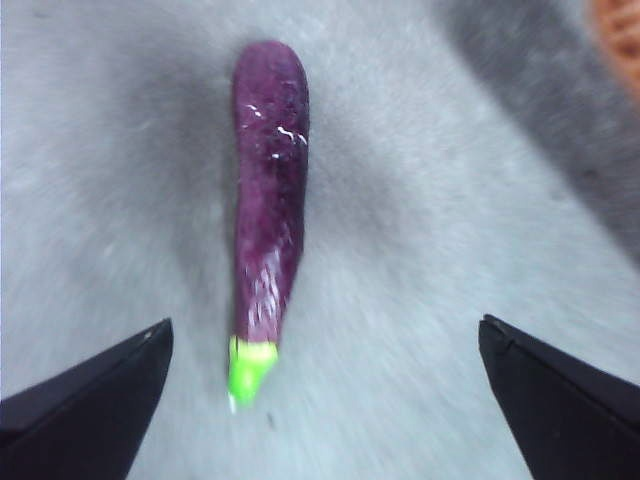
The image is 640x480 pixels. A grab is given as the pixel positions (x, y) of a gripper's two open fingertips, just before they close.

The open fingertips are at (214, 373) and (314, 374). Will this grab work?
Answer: No

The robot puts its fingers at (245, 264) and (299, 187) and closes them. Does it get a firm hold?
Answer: No

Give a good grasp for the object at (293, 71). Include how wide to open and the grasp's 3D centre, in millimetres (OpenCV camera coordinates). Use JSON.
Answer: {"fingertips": [[218, 221], [325, 222]], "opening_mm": 55, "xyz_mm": [-29, -10, 237]}

